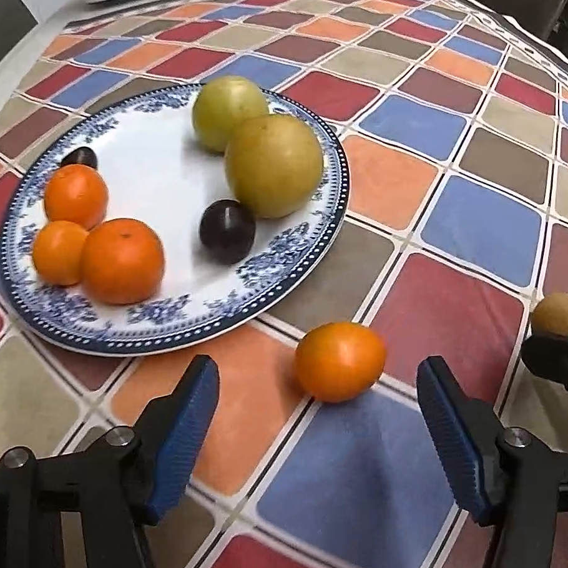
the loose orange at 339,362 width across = 0.034 m
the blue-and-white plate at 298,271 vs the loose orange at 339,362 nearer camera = The loose orange
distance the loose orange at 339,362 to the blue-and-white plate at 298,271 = 0.051 m
